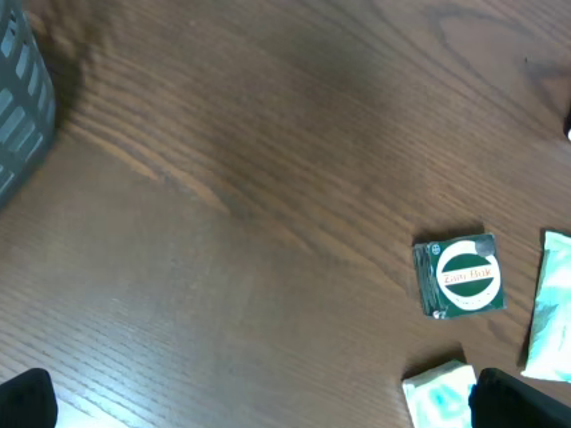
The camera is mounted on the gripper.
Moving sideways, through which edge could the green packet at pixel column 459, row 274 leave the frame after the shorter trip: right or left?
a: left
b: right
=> b: right
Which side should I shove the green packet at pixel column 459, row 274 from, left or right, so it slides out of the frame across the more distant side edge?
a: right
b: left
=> a: right
